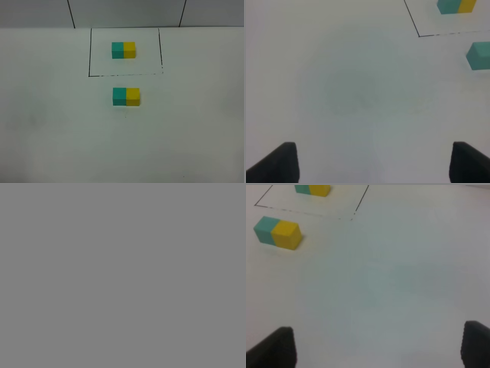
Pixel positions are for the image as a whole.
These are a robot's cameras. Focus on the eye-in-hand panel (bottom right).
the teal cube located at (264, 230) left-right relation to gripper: left
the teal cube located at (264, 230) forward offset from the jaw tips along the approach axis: 31.0 centimeters
